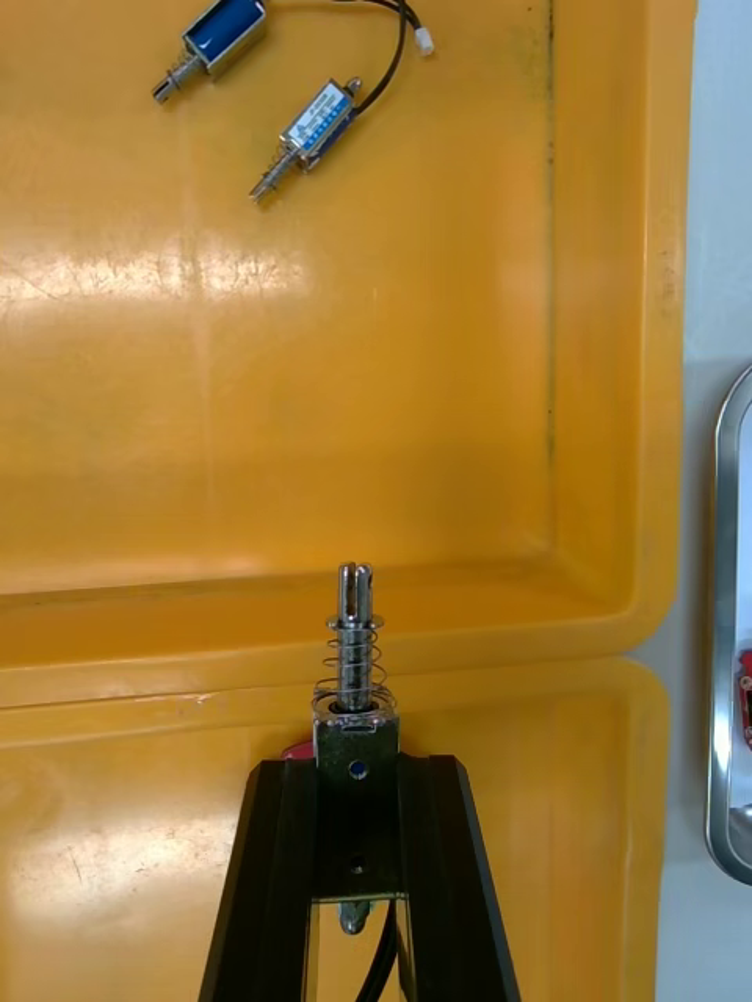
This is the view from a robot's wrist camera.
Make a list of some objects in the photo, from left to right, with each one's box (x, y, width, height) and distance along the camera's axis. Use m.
- yellow plastic bin: [0, 0, 694, 681]; 0.268 m
- yellow plastic bin: [0, 661, 667, 341]; 0.287 m

